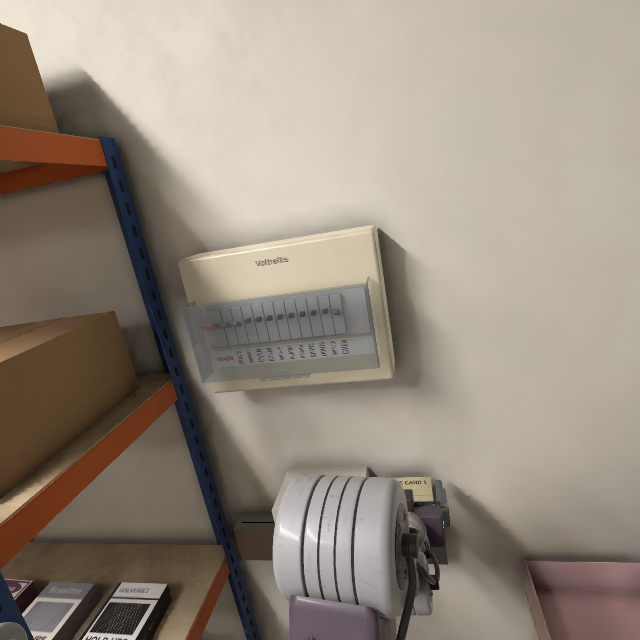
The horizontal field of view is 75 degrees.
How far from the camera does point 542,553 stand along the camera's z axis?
2.602ft

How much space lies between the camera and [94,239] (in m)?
0.764

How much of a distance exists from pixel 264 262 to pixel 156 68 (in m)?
0.352

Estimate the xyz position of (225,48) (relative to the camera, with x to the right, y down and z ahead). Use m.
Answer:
(-0.142, -0.409, 0.624)

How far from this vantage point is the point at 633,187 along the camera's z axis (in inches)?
22.91

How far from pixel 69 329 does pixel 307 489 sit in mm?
509

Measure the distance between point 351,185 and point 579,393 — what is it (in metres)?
0.506

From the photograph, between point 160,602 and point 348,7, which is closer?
point 348,7

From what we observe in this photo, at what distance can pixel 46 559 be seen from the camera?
98.3 centimetres

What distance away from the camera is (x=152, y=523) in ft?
3.163

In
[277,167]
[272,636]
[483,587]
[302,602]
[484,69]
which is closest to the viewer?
[302,602]

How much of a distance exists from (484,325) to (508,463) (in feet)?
0.882

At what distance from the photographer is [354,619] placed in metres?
0.263

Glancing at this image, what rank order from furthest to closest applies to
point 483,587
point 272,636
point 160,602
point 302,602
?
point 272,636, point 483,587, point 160,602, point 302,602

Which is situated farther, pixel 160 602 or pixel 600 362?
pixel 160 602

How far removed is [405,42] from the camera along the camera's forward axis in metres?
0.579

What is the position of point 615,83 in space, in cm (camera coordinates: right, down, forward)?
(39.2, -31.4, 54.9)

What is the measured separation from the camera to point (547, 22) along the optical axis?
1.782 feet

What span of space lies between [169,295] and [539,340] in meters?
0.648

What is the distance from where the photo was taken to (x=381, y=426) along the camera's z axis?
2.537 ft

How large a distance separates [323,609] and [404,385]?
49.7 centimetres

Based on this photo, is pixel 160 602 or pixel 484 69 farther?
pixel 160 602

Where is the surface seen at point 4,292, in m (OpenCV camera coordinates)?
(-0.639, -0.056, 0.839)
